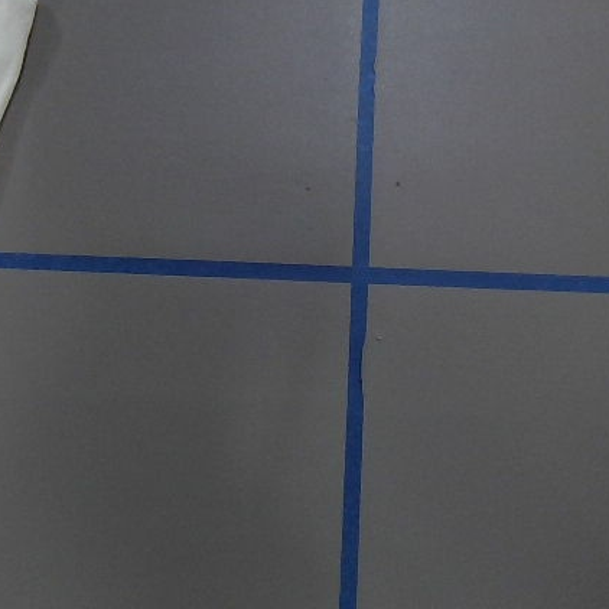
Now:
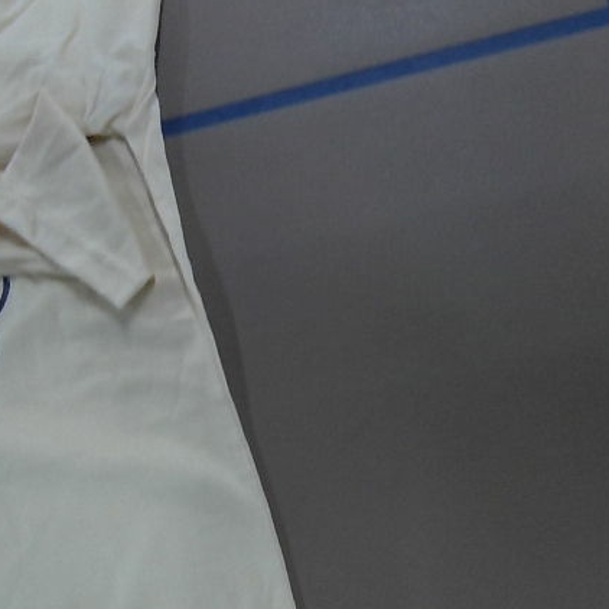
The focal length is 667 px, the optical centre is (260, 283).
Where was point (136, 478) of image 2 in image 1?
out of view
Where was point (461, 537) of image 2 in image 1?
out of view
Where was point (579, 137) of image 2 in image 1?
[293, 371]
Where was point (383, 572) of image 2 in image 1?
out of view
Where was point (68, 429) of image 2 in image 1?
out of view
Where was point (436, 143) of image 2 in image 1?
[182, 342]
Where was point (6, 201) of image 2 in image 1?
out of view
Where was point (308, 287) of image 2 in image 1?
[43, 436]
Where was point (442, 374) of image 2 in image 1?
[129, 538]
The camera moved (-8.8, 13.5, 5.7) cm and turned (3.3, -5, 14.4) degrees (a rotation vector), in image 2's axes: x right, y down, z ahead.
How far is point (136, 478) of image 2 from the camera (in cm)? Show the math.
In image 1: out of view, so can't triangulate
Depth by eye ≈ 33.2 cm
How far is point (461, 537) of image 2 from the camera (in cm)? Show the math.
In image 1: out of view, so can't triangulate
Depth by eye ≈ 30.8 cm
